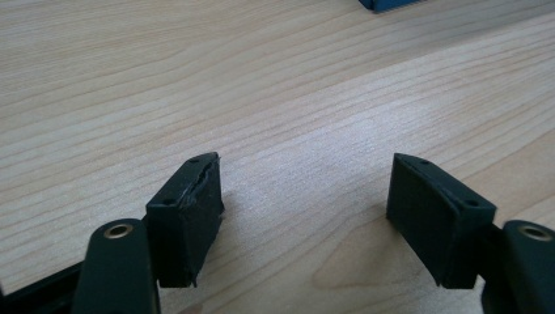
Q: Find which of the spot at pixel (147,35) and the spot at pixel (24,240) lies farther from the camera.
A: spot at pixel (147,35)
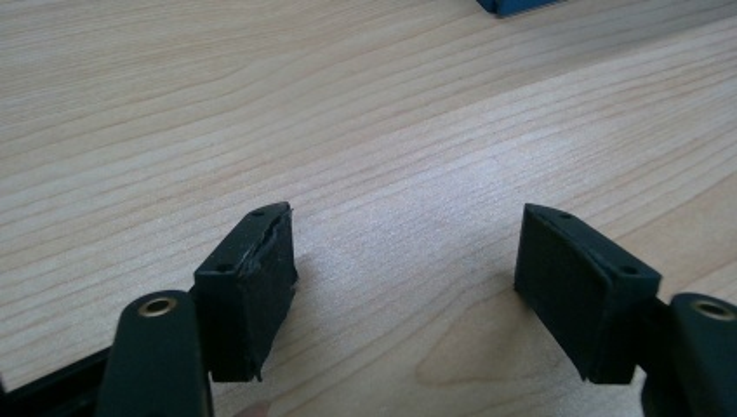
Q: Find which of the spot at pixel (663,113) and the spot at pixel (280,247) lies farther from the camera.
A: spot at pixel (663,113)
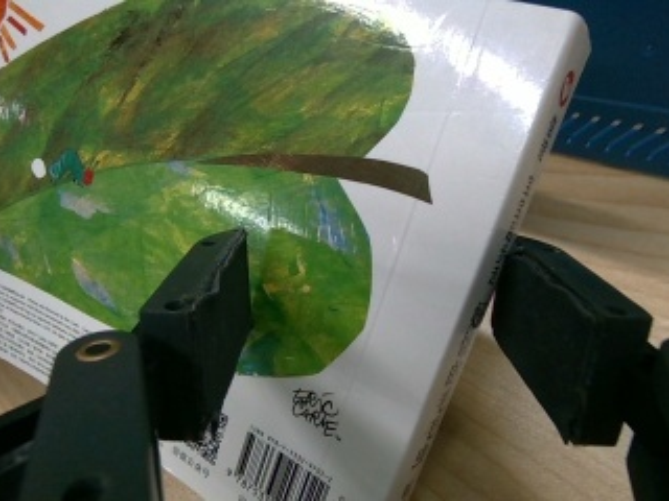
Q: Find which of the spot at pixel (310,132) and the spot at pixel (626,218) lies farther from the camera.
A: spot at pixel (626,218)
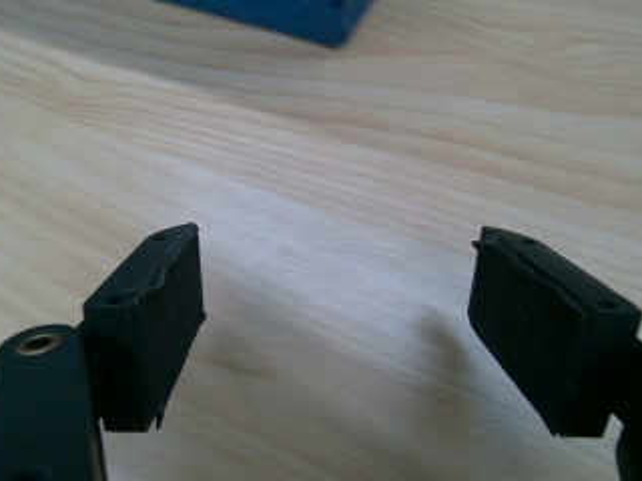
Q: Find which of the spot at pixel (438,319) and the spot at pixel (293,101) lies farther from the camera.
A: spot at pixel (293,101)
